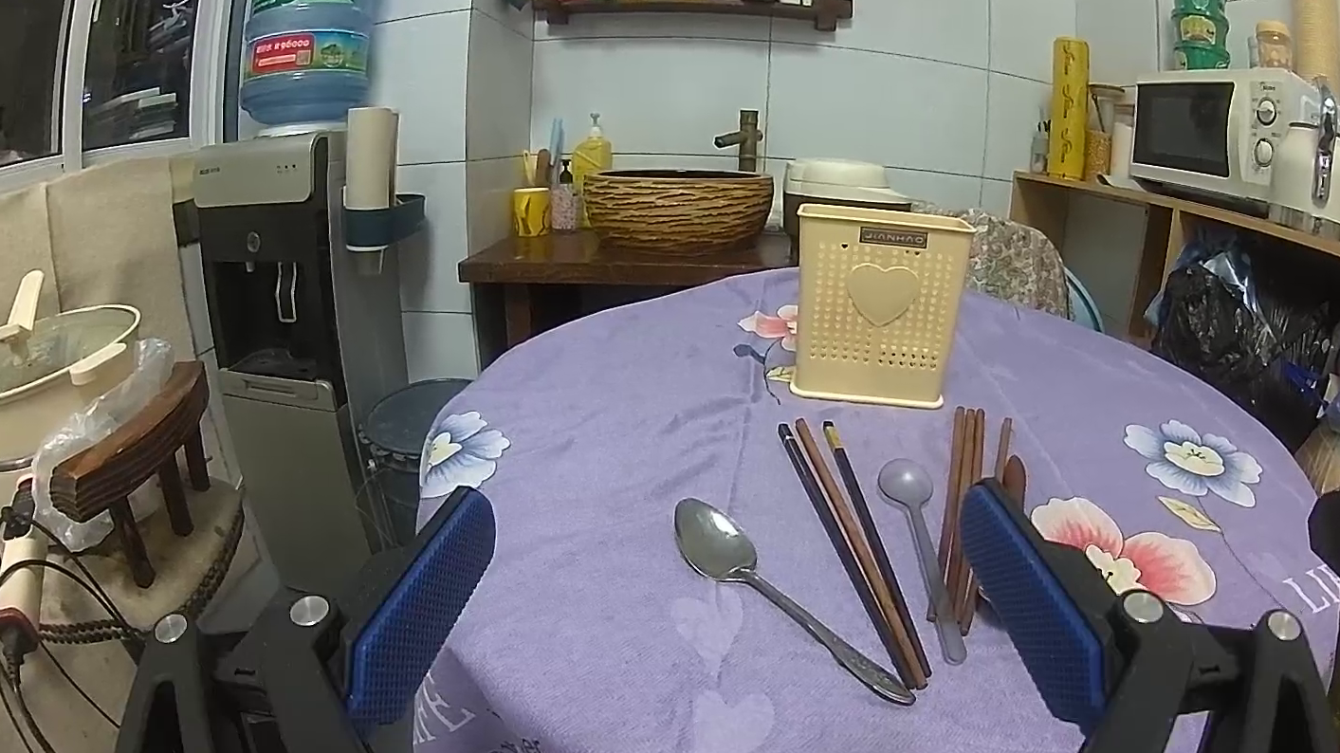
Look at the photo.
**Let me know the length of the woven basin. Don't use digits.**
Thirteen inches

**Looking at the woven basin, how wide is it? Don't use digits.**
Six inches

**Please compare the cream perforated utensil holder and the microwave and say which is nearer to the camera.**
The cream perforated utensil holder

